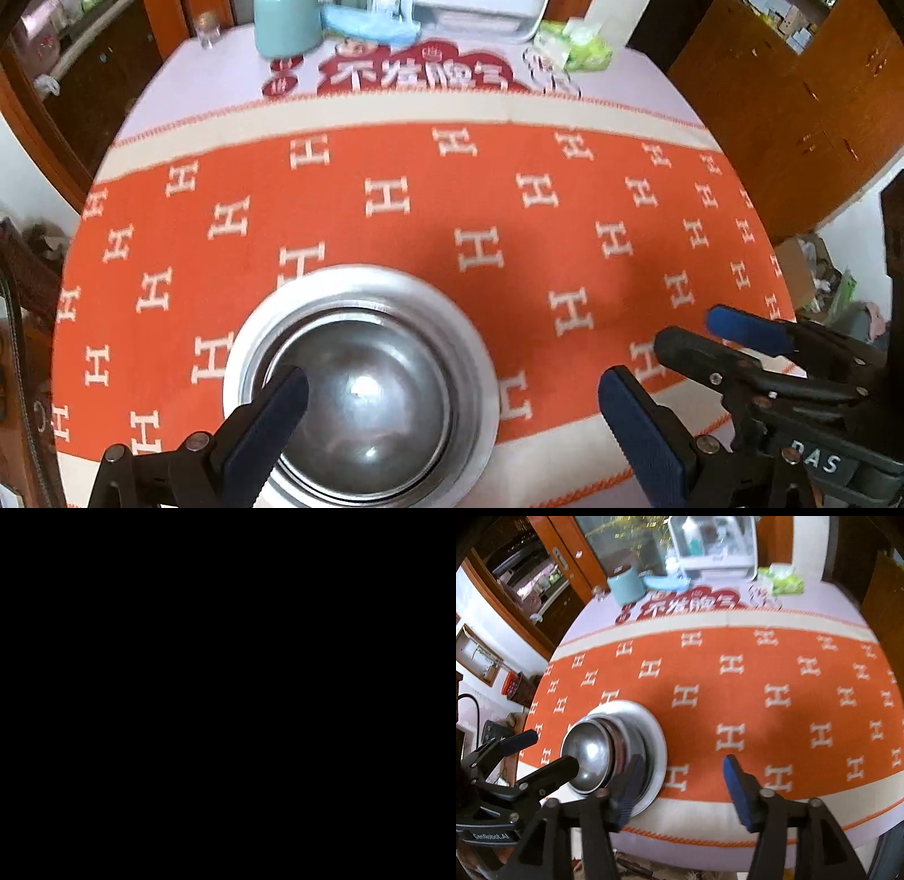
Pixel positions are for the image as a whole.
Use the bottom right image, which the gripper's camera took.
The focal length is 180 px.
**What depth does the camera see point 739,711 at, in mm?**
292

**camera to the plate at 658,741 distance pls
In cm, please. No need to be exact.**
28

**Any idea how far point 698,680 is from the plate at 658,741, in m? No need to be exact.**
0.14

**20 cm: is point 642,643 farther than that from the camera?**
yes

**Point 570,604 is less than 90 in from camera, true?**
yes

